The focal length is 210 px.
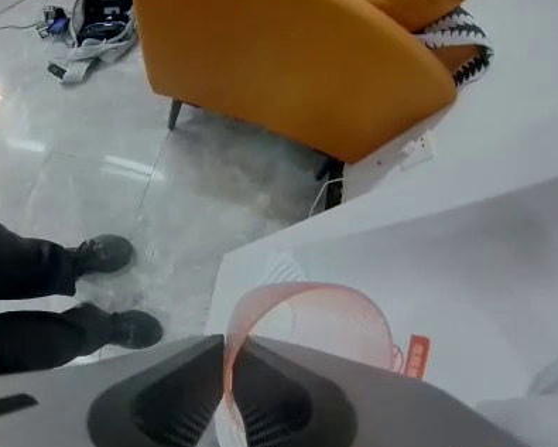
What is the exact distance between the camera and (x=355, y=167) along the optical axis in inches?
27.23

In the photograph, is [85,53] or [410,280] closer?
[410,280]

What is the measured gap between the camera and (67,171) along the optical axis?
1.567 feet

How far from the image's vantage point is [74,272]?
0.38m

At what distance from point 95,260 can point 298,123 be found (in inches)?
26.69

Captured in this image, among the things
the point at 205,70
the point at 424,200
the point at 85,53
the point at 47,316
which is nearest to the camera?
the point at 424,200

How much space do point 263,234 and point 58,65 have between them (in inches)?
44.52

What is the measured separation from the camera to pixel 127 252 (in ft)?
1.67

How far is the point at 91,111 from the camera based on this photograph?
1.763 feet

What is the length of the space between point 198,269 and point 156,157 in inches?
15.64

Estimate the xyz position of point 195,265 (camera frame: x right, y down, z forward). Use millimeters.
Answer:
(-249, 128, 603)

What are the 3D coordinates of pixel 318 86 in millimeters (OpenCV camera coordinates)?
(98, -301, 441)

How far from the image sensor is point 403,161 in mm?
502

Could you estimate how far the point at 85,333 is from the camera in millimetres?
315

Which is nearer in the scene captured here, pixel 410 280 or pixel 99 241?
pixel 410 280

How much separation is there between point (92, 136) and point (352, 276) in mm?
853

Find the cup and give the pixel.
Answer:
[335, 330]

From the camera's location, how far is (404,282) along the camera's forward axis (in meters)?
0.11
